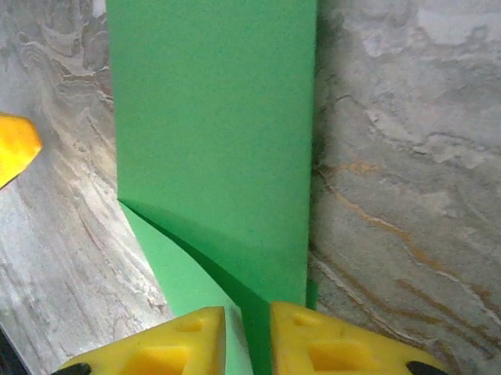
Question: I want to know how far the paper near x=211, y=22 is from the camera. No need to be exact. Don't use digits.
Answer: Eleven centimetres

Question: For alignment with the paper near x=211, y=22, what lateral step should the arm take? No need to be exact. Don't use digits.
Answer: One centimetre to the left

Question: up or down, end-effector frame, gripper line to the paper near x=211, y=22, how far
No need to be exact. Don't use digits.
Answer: Seven centimetres up

